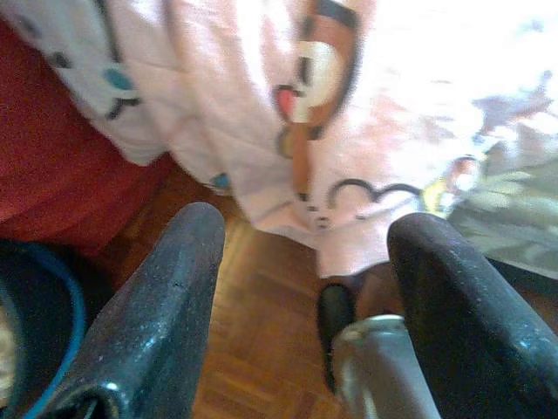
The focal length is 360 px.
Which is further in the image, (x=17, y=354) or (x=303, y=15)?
(x=17, y=354)

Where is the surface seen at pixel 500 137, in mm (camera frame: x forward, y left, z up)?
(256, -162, 52)

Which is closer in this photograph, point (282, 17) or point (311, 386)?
point (282, 17)

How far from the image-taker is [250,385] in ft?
2.267

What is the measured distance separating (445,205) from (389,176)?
53 millimetres

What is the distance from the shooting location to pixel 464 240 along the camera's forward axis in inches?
3.16

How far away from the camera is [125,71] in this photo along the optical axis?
1.057ft

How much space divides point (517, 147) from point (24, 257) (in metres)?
0.634

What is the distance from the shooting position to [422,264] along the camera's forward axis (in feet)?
0.270

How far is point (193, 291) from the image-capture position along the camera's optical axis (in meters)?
0.069

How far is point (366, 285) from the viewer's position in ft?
2.237

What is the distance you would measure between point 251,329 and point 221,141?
48.0 centimetres

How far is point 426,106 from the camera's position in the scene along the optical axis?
0.720 ft

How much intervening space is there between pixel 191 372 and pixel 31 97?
44.7 centimetres

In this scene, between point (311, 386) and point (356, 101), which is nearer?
point (356, 101)

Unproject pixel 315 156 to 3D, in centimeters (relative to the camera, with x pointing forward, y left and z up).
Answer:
(26.9, -2.7, 4.0)

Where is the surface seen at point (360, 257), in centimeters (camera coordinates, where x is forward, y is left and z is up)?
(26.8, -6.1, -3.7)

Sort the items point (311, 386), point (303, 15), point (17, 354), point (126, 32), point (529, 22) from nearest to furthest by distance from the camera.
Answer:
1. point (529, 22)
2. point (303, 15)
3. point (126, 32)
4. point (17, 354)
5. point (311, 386)

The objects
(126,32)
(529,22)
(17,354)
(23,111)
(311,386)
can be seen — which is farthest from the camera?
(311,386)

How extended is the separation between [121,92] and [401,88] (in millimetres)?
270

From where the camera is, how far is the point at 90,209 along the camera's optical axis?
55.9cm

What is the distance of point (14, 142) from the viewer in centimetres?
40.8

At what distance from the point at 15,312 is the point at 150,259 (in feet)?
1.742
